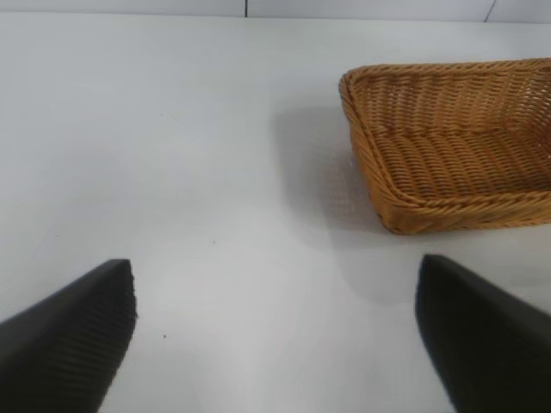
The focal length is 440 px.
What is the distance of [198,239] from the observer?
0.429 metres

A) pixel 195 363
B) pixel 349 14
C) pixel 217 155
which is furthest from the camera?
pixel 349 14

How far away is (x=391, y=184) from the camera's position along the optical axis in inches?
14.67

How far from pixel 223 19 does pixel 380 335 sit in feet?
1.674

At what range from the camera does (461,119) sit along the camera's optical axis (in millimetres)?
529

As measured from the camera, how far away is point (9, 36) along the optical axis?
0.600 m

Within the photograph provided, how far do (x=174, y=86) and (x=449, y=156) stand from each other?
0.345 meters

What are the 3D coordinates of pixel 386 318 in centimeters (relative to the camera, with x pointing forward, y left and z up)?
(39.6, -9.3, -11.0)

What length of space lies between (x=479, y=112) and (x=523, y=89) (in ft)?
0.165

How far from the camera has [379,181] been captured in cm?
38.1

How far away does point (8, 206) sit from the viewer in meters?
0.435

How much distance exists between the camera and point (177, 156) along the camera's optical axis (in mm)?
495

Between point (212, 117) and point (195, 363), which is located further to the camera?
point (212, 117)

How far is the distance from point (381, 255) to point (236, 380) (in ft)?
0.590

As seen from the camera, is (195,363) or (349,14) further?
(349,14)

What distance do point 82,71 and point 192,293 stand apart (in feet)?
1.138

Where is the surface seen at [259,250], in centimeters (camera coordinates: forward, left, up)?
(42.8, 2.1, -5.4)

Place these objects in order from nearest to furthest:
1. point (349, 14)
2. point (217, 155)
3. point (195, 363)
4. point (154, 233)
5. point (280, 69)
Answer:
point (195, 363)
point (154, 233)
point (217, 155)
point (280, 69)
point (349, 14)

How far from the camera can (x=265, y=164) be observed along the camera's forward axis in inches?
19.59

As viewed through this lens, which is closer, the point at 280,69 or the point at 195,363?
the point at 195,363

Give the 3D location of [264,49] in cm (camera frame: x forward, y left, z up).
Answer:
(63.3, 2.3, 20.7)

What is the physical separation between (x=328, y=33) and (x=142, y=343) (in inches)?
20.18

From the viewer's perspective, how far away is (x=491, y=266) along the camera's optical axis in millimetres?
437
